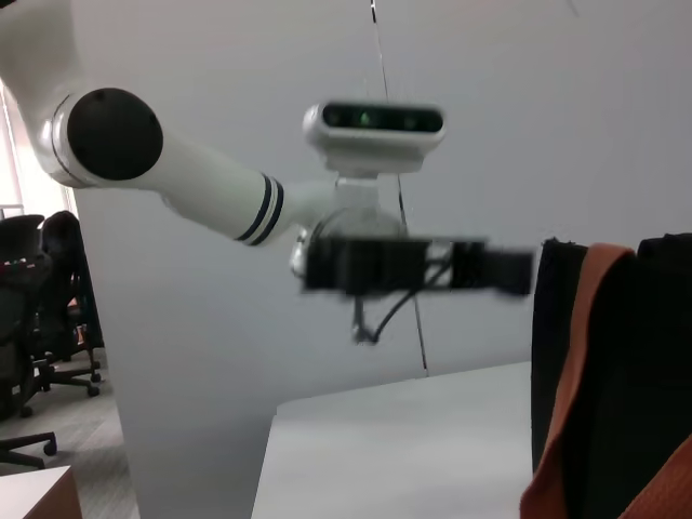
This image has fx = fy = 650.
**What's the depth of pixel x=48, y=341 in this frame? Round it. Say it as you would aloud.**
one hundred thirty inches

**Checking: how far is pixel x=467, y=26 from pixel x=249, y=267? Round it. Say it as you would aloud.**
sixteen inches

**Checking: how far is pixel x=249, y=267 from my camera right now? Round it. Say it as you would aloud.**
thirty-three inches

**Measure pixel x=154, y=30 to pixel x=596, y=69, straight line. Round it. Say it as you would aloud.**
twenty-one inches

